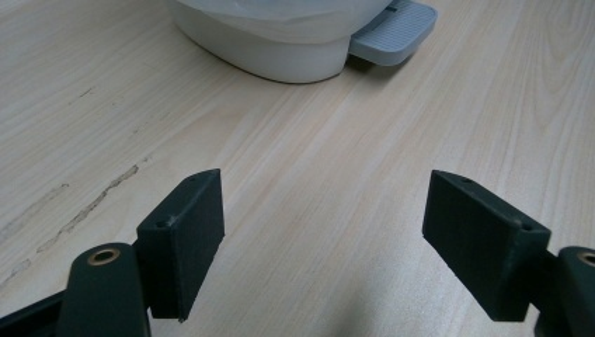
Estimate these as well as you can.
**The point at 319,228 vs the point at 382,103: is the first one farther from the camera? Format: JSON**
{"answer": false}

**Please report the distance between the lens and the point at 468,104. Answer in inches. Format: JSON**
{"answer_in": 8.1}

**What's the distance to the point at 369,218 from the camera position? Answer in inches. Format: JSON**
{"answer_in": 6.2}

**What is the direct line distance between the point at 319,228 and the point at 369,218? Answer in inches. Format: JSON**
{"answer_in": 1.1}

